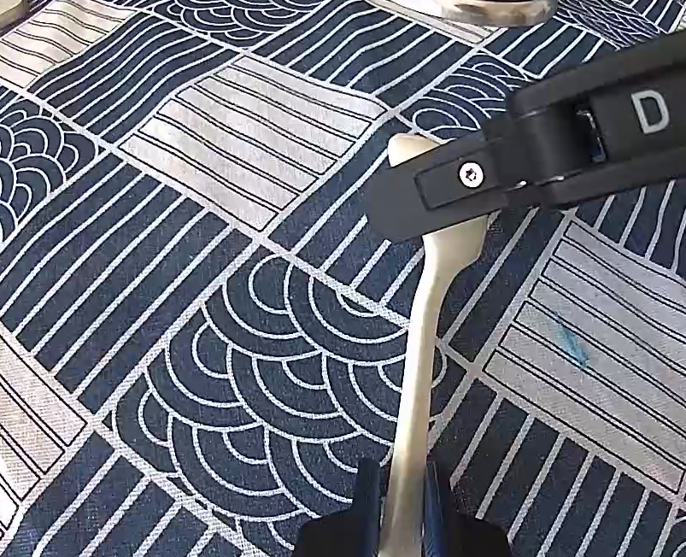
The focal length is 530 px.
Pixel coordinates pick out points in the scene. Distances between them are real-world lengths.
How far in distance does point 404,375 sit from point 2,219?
0.151m

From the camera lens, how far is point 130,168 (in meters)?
0.175

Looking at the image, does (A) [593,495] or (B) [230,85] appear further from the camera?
(B) [230,85]

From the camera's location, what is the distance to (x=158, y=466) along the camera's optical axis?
12.2cm

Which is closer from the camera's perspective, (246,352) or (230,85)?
(246,352)

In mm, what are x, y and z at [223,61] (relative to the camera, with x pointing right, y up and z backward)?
(-52, 94, -209)

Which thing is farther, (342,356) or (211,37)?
(211,37)

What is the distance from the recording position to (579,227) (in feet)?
0.561

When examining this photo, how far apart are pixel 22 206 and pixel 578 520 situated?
0.207m

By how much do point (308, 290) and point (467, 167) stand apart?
0.207ft

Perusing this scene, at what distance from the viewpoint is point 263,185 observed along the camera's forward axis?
0.172 meters

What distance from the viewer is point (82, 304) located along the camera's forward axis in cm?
14.5

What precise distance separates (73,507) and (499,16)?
0.896ft

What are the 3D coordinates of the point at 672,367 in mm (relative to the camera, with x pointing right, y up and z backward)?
(106, -26, -144)

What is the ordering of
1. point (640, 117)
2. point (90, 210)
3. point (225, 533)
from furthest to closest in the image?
point (90, 210) → point (225, 533) → point (640, 117)

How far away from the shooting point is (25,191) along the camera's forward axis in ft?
0.551

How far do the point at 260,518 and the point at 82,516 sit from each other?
0.157 feet

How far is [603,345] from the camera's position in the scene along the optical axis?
147 mm

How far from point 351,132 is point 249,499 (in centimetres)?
12.8

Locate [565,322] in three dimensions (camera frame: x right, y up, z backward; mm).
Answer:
(68, -12, -150)

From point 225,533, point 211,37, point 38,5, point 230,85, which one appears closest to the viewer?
point 225,533

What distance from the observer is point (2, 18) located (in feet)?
0.751

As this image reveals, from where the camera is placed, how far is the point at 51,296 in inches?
5.74
